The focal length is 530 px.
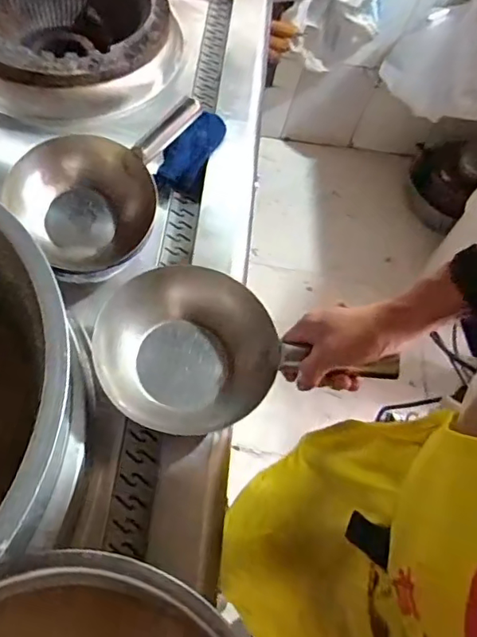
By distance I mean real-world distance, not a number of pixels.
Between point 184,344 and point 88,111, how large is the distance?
1.640 ft

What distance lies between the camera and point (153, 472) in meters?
0.622

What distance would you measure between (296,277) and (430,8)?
894mm

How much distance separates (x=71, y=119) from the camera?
0.879 m

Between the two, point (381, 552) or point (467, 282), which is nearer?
point (381, 552)

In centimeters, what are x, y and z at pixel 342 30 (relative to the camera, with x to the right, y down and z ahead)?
(28.5, -88.6, 168.2)

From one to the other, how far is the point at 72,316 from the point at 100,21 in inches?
30.39

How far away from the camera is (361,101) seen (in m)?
1.999

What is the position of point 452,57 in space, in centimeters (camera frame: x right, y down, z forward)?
(59.7, -78.1, 170.3)

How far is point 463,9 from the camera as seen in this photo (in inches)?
63.03

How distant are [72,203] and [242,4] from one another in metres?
0.783

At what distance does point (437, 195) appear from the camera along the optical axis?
1.977 meters

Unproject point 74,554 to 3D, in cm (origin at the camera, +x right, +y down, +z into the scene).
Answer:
(-14.7, 20.1, 44.4)

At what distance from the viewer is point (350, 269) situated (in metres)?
1.811

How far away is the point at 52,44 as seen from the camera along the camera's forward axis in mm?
1012

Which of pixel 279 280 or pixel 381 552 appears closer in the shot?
pixel 381 552

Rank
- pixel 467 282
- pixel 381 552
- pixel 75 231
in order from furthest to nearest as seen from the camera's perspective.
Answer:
pixel 75 231, pixel 467 282, pixel 381 552

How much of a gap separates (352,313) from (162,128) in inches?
14.12

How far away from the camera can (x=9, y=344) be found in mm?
661

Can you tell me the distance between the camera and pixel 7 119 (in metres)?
0.849

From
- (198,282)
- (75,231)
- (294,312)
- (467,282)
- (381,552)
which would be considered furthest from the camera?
(294,312)

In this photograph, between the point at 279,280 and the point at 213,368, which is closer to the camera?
the point at 213,368

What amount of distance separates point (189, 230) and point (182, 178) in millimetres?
92
